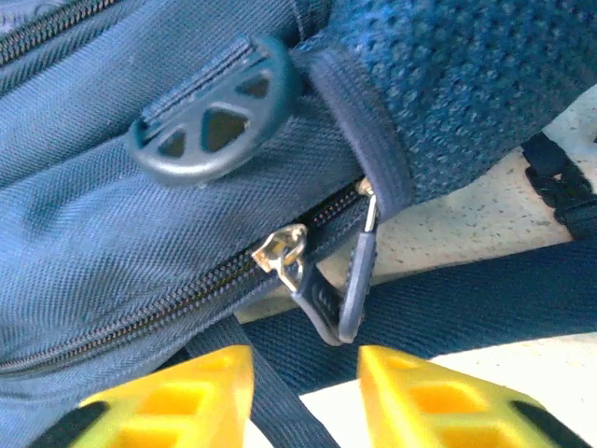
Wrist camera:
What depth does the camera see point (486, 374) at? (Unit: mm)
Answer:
approximately 198 mm
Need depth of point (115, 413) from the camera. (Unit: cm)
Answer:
approximately 6.0 cm
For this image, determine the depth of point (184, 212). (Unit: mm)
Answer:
approximately 88 mm
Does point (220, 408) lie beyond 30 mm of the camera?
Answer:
yes
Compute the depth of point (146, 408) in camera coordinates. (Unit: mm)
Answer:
approximately 64 mm
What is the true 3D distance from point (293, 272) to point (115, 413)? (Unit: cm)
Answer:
approximately 5.1 cm
